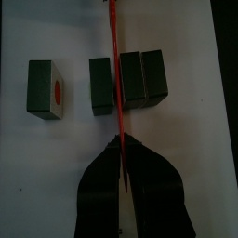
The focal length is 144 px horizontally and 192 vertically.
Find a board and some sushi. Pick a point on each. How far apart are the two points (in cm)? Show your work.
Board: at (56, 158), depth ≈ 13.6 cm
Sushi: at (141, 76), depth ≈ 12.0 cm
Offset across the image ≈ 9.6 cm
Depth offset = 13.6 − 12.0 = 1.6 cm
Distance = √(offset across the image² + depth offset²) = √(9.6² + 1.6²) = 9.7 cm
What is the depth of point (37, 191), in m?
0.132
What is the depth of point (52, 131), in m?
0.140
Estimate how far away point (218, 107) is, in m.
0.155
